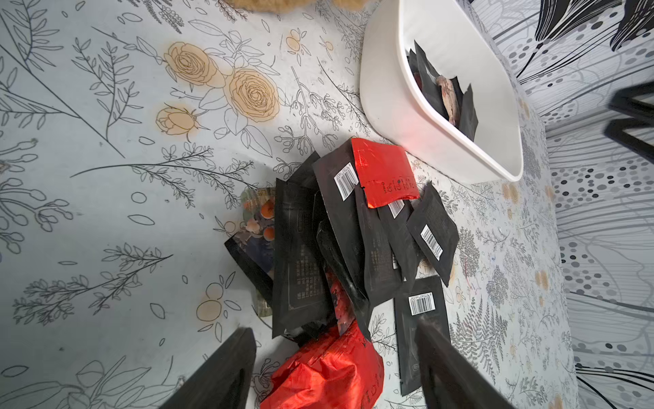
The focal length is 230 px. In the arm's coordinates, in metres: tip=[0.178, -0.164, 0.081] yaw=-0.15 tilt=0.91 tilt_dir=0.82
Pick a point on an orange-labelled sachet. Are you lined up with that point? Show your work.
Orange-labelled sachet: at (260, 212)
Going straight down, the gripper lands at: (289, 319)
Gap right in the picture ≈ -0.017 m
Gap up in the picture ≈ 0.055 m
Picture right, in the arm's axes = (cos(yaw), sin(yaw)) = (cos(-0.15), sin(-0.15)) = (0.989, -0.149)
Picture up, in the arm's axes = (-sin(yaw), cos(yaw)) = (0.149, 0.989)
Move = gap right · picture right + gap up · picture up = -0.017 · (0.989, -0.149) + 0.055 · (0.149, 0.989) = (-0.009, 0.057) m
New position = tip + move = (0.178, -0.164) + (-0.009, 0.057) = (0.169, -0.107) m
Distance to move = √((-0.009)² + 0.057²) = 0.058 m
Lined up (within 0.02 m)? 0.058 ≥ 0.02, so no
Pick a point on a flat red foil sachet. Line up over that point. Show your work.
Flat red foil sachet: at (383, 173)
Going straight down, the gripper lands at: (289, 319)
Gap right in the picture ≈ 0.080 m
Gap up in the picture ≈ 0.097 m
Picture right, in the arm's axes = (cos(yaw), sin(yaw)) = (cos(-0.15), sin(-0.15)) = (0.989, -0.149)
Picture up, in the arm's axes = (-sin(yaw), cos(yaw)) = (0.149, 0.989)
Move = gap right · picture right + gap up · picture up = 0.080 · (0.989, -0.149) + 0.097 · (0.149, 0.989) = (0.094, 0.084) m
New position = tip + move = (0.178, -0.164) + (0.094, 0.084) = (0.272, -0.080) m
Distance to move = √(0.094² + 0.084²) = 0.126 m
Lined up already (within 0.02 m)? 0.126 ≥ 0.02, so no
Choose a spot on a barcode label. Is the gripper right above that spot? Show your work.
Barcode label: at (420, 311)
Going straight down, the gripper lands at: (289, 319)
Gap right in the picture ≈ 0.157 m
Gap up in the picture ≈ -0.014 m (as if seen from straight overhead; perspective puts the point's pixel above the landing spot)
Picture right, in the arm's axes = (cos(yaw), sin(yaw)) = (cos(-0.15), sin(-0.15)) = (0.989, -0.149)
Picture up, in the arm's axes = (-sin(yaw), cos(yaw)) = (0.149, 0.989)
Move = gap right · picture right + gap up · picture up = 0.157 · (0.989, -0.149) + (-0.014) · (0.149, 0.989) = (0.153, -0.037) m
New position = tip + move = (0.178, -0.164) + (0.153, -0.037) = (0.331, -0.201) m
Distance to move = √(0.153² + (-0.037)²) = 0.157 m
Lined up (within 0.02 m)? 0.157 ≥ 0.02, so no
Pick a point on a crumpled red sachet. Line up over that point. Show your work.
Crumpled red sachet: at (328, 372)
Going straight down, the gripper lands at: (289, 319)
Gap right in the picture ≈ 0.030 m
Gap up in the picture ≈ -0.032 m
Picture right, in the arm's axes = (cos(yaw), sin(yaw)) = (cos(-0.15), sin(-0.15)) = (0.989, -0.149)
Picture up, in the arm's axes = (-sin(yaw), cos(yaw)) = (0.149, 0.989)
Move = gap right · picture right + gap up · picture up = 0.030 · (0.989, -0.149) + (-0.032) · (0.149, 0.989) = (0.025, -0.036) m
New position = tip + move = (0.178, -0.164) + (0.025, -0.036) = (0.203, -0.200) m
Distance to move = √(0.025² + (-0.036)²) = 0.044 m
Lined up already (within 0.02 m)? 0.044 ≥ 0.02, so no
